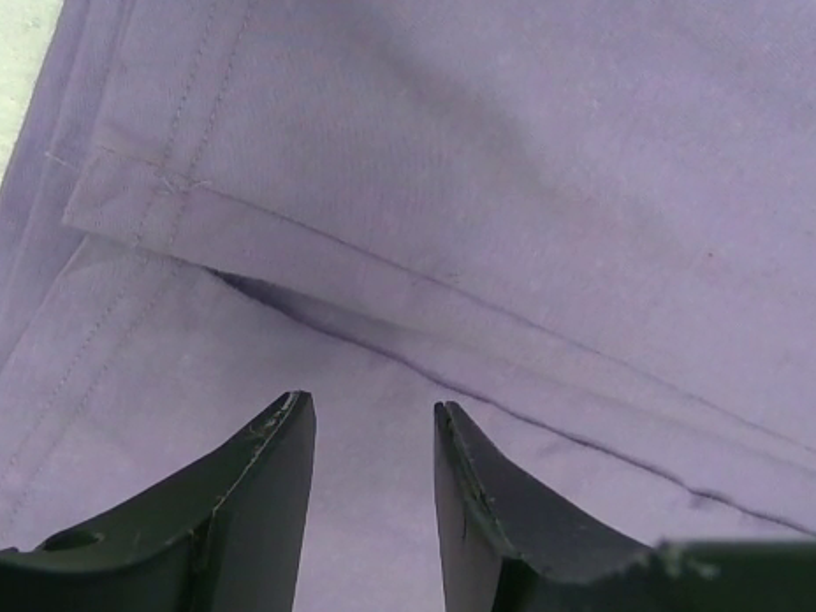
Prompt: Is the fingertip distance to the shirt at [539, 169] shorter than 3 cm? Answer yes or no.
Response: No.

